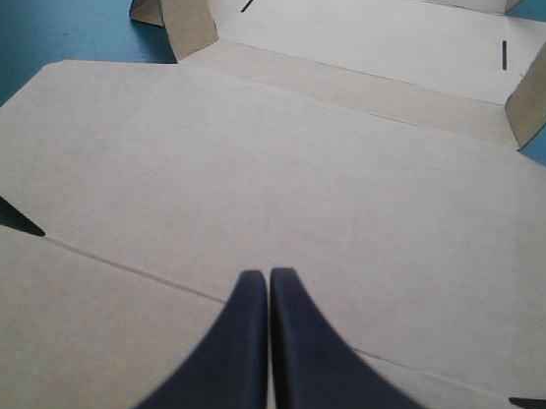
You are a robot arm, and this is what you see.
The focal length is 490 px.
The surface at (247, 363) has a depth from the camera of 0.078 m.
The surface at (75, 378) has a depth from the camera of 0.268 m.
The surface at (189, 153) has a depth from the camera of 0.387 m.
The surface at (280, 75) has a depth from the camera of 0.471 m.
